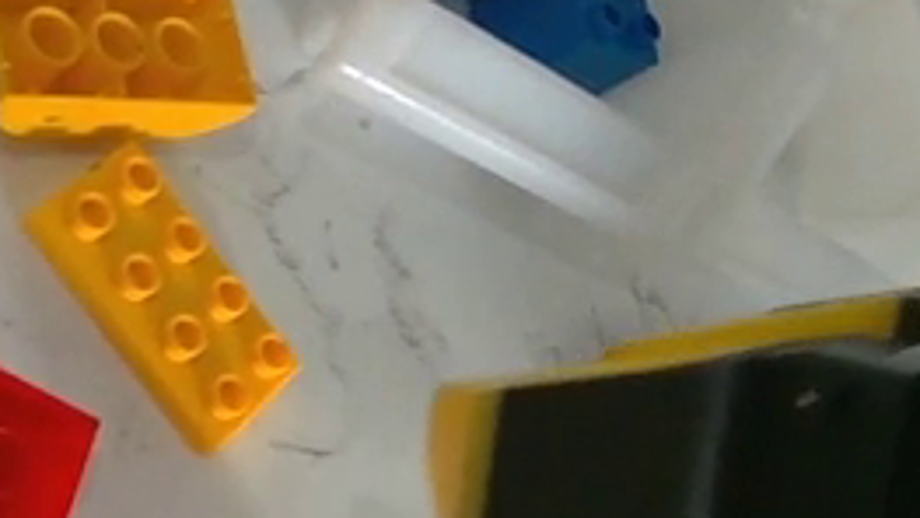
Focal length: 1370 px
> Roughly how long would you say the yellow lego @ (x=120, y=239) is?
61 mm
> Out of the yellow lego @ (x=120, y=239) and the blue lego @ (x=571, y=12), which one is the farther away?
The blue lego
> In three-dimensional space, how far apart are the blue lego @ (x=571, y=12) and the yellow lego @ (x=120, y=239)?
152 mm
